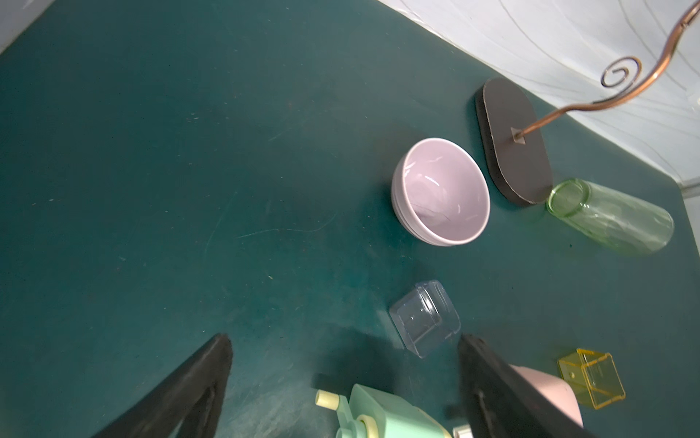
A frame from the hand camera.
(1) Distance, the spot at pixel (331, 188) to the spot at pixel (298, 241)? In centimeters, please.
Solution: The 3D distance between the spot at pixel (331, 188) and the spot at pixel (298, 241) comes to 7.1 centimetres.
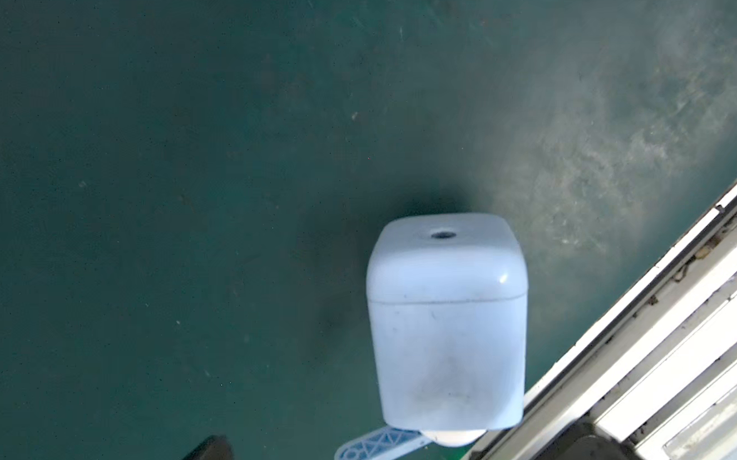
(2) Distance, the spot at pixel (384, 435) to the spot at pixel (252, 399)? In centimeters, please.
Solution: The 3D distance between the spot at pixel (384, 435) and the spot at pixel (252, 399) comes to 12.6 centimetres.
